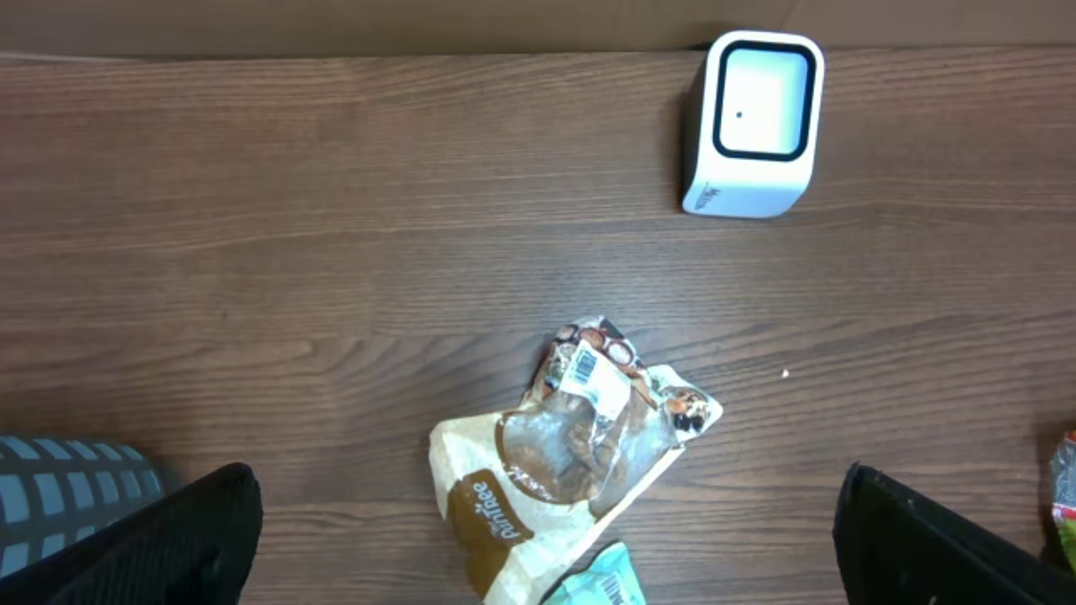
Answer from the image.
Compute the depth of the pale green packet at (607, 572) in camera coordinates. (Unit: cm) 39.3 centimetres.
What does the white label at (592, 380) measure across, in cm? 3.2 centimetres.
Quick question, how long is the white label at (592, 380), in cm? 5.2 centimetres.
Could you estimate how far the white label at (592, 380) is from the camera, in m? 0.405 metres.
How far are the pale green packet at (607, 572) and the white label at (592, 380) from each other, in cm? 13.8 centimetres.
